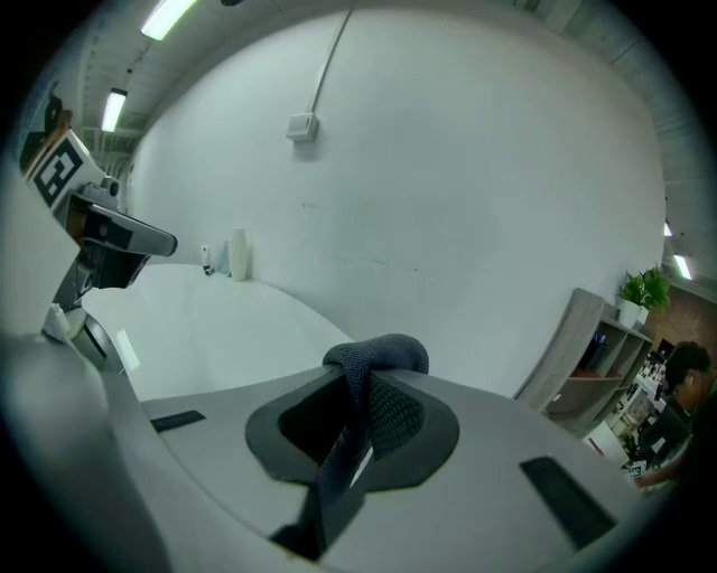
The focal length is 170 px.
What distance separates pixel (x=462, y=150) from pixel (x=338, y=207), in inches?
A straight line from pixel (x=462, y=150) to pixel (x=338, y=207) would be 15.8 inches long.
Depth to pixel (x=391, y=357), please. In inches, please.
In camera coordinates, pixel (x=391, y=357) has a depth of 3.9 inches.
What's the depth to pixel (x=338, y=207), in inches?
Pixel (x=338, y=207) sits 19.4 inches from the camera.
